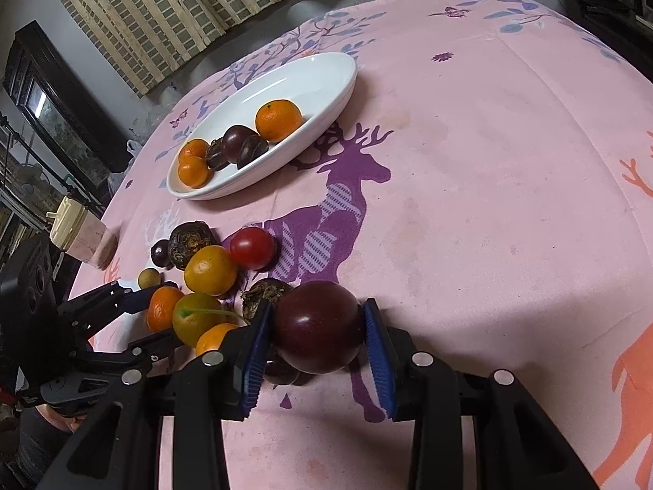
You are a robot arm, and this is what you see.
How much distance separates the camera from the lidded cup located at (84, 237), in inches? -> In this image, the depth of the lidded cup located at (84, 237) is roughly 12.5 in.
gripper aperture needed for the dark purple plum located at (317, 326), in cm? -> To fit around the dark purple plum located at (317, 326), the fingers should spread 3.7 cm.
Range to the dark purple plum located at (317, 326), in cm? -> The dark purple plum located at (317, 326) has a depth from the camera of 10.2 cm.
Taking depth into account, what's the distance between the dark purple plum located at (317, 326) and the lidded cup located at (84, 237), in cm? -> From the dark purple plum located at (317, 326) to the lidded cup located at (84, 237) it is 42.2 cm.
